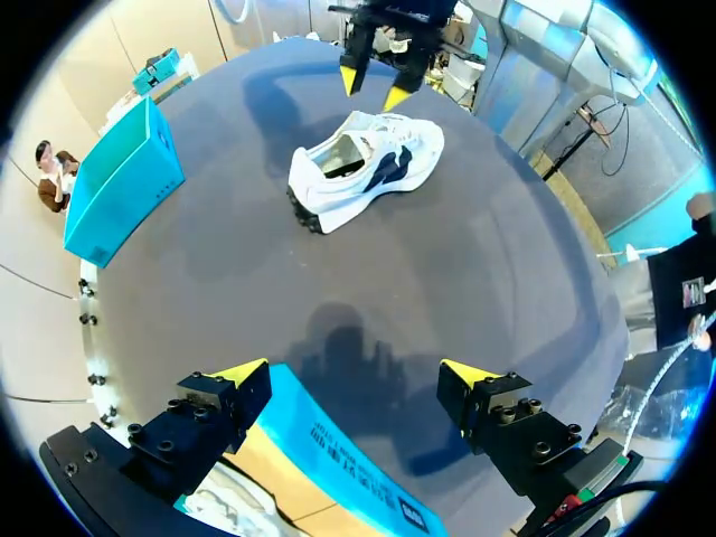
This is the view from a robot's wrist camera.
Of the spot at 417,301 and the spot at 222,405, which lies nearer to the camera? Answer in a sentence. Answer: The spot at 222,405 is the nearer one.
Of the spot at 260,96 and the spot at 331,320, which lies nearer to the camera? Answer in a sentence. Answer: The spot at 331,320 is the nearer one.
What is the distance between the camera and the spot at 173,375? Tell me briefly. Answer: Depth: 10.4 inches.
